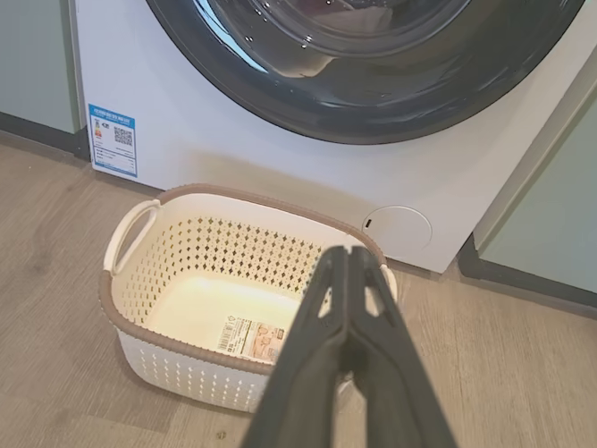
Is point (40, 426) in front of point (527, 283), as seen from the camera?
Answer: Yes
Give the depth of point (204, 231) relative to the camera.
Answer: About 630 millimetres
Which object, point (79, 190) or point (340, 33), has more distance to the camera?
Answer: Point (79, 190)
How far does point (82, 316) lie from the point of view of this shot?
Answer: About 608 millimetres
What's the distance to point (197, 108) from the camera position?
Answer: About 630 millimetres
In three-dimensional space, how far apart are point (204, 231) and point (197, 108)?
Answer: About 170 millimetres
